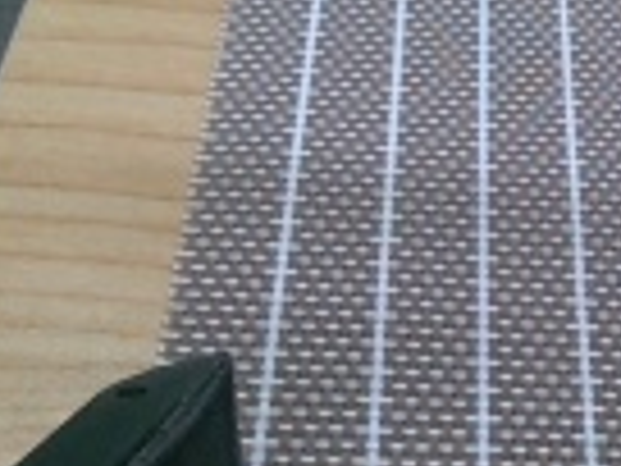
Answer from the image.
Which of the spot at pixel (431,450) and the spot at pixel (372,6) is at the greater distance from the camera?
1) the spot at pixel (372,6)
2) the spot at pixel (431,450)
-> 1)
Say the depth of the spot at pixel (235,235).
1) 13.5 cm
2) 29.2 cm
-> 1)
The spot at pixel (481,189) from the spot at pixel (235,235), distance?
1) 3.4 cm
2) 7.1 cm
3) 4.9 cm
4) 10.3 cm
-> 1)
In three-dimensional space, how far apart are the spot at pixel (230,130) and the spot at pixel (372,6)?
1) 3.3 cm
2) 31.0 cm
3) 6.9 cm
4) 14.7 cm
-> 1)
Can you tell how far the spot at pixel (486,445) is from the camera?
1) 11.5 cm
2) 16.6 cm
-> 1)
